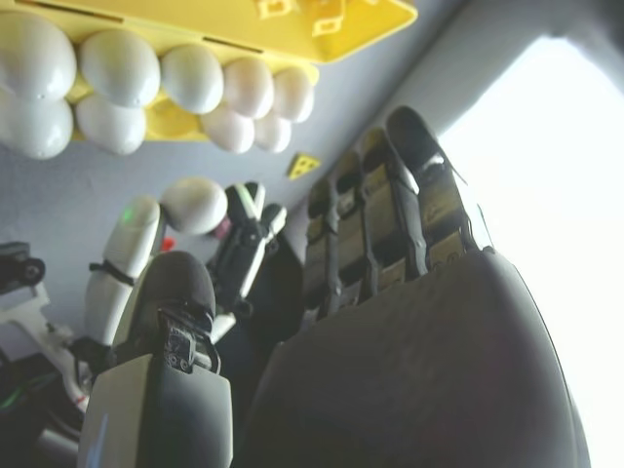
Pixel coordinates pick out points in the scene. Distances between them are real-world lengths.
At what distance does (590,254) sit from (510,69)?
8.57 inches

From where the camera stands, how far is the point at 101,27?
0.162 m

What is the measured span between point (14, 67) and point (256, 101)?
0.425 ft

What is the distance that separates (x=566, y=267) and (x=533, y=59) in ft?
0.758

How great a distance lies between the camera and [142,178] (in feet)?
1.048

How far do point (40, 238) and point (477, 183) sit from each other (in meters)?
0.491

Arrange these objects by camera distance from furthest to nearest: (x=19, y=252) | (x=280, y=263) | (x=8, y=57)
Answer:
1. (x=280, y=263)
2. (x=19, y=252)
3. (x=8, y=57)

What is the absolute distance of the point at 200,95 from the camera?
200 mm

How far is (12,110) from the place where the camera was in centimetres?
15.9

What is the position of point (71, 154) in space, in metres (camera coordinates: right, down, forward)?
(-0.209, -0.071, 0.251)

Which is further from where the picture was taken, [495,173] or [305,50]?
[495,173]

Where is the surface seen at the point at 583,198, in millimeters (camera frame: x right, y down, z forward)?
(266, -47, 329)

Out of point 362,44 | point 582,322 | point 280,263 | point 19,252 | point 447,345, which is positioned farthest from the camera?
point 280,263

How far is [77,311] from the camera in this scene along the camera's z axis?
494 mm

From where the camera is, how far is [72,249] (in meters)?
0.355

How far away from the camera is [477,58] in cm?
33.8

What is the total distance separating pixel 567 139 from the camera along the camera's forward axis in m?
0.317

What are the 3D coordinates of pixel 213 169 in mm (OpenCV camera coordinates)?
(-136, -86, 366)

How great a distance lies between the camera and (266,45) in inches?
8.71

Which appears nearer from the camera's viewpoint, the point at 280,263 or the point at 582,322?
the point at 582,322

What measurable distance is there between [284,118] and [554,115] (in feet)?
0.885

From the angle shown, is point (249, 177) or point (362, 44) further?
point (249, 177)

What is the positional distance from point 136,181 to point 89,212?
5.8 centimetres
